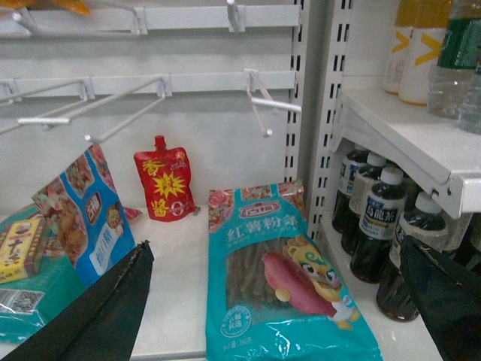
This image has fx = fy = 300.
Operator: Looking at the image, is the bottle near <423, 222> situated on the gripper's left or right?
Robot: right
Operator: in gripper-cam coordinates, is the teal noodle packet near <279, 302> an up move or a down move?
Robot: down
Operator: How far should the end effector advance along its axis to be level with the teal noodle packet near <279, 302>? Answer in mm.
Robot: 180 mm
Operator: What's the remaining forward stroke to the bottle near <423, 222>? Answer in mm.
Robot: 238 mm
Operator: Looking at the image, how far left or right of the fingertips is the teal noodle packet near <279, 302>? Answer in mm.
Robot: right by 35 mm
